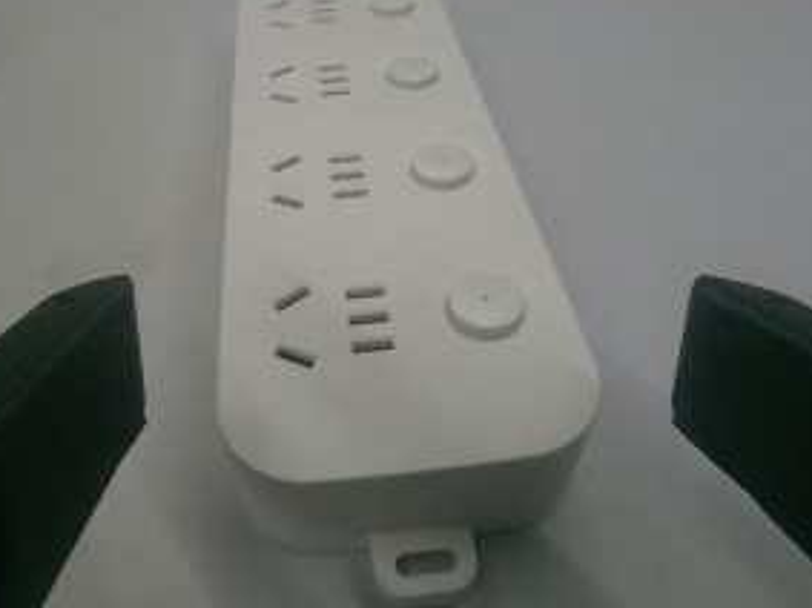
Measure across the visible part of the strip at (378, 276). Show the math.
Real span ≈ 6.7 cm
Endpoints: (222, 276), (558, 276)
Span in the image = 558 − 222 = 336 px
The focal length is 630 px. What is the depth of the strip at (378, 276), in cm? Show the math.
Distance from the camera = focal length × real span ÷ span in the image = 630 × 6.7 ÷ 336 = 12.6 cm
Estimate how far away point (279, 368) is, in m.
0.111
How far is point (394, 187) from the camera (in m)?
0.142
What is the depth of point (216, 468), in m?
0.132
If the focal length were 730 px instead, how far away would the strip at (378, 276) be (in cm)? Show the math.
Distance from the camera = focal length × real span ÷ span in the image = 730 × 6.7 ÷ 336 = 14.6 cm
